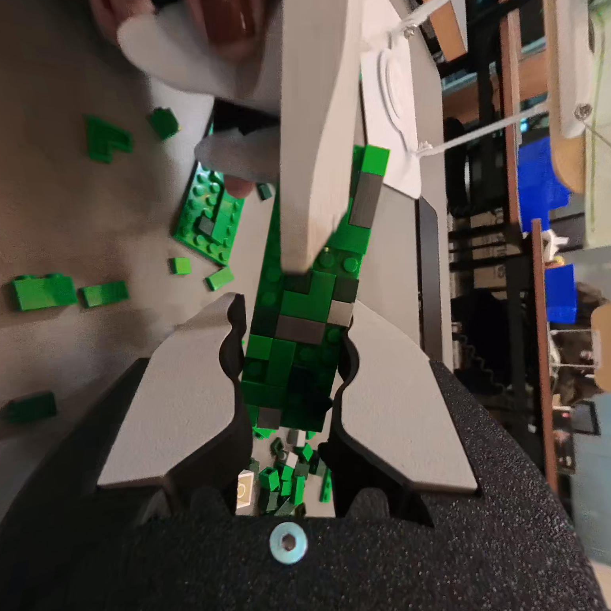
Query: what's the real distance the spot at pixel (29, 335) to the long green plate assembly seen at (302, 338)
A: 0.3 feet
B: 1.3 feet
C: 0.6 feet
Result: A
Query: what's the real distance the spot at pixel (476, 147) to the spot at pixel (560, 450)
A: 13.0 feet
B: 8.8 feet
C: 5.9 feet
D: 4.0 feet
Result: C
Query: what's the real distance the spot at pixel (255, 50) to the spot at pixel (609, 252)
A: 9.0 feet
B: 13.5 feet
C: 6.0 feet
Result: B
Query: what's the real distance the spot at pixel (578, 323) to the spot at pixel (510, 312)
A: 3.4 feet
B: 1.4 feet
C: 2.2 feet
Result: B
Query: Which lies at a shorter distance from the camera: the spot at pixel (609, 252) or the long green plate assembly seen at (302, 338)?
A: the long green plate assembly seen at (302, 338)
B: the spot at pixel (609, 252)
Result: A
Query: Quick one: the spot at pixel (476, 147) or the spot at pixel (510, 312), which is farther out from the camera?
A: the spot at pixel (510, 312)
B: the spot at pixel (476, 147)
Result: B
Query: Please tell me whether the spot at pixel (29, 335) or the spot at pixel (560, 450) is farther from the camera.
A: the spot at pixel (29, 335)
B: the spot at pixel (560, 450)
Result: B
Query: Pick the farther one: the spot at pixel (255, 50) or the spot at pixel (578, 323).
A: the spot at pixel (578, 323)
B: the spot at pixel (255, 50)
Result: A
